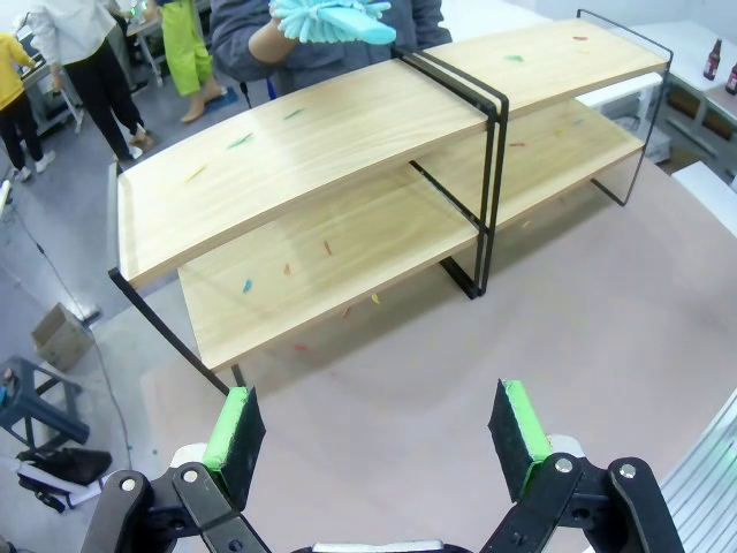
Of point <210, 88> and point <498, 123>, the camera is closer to point <498, 123>.
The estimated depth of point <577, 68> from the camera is 18.1in.
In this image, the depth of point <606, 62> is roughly 18.5in.
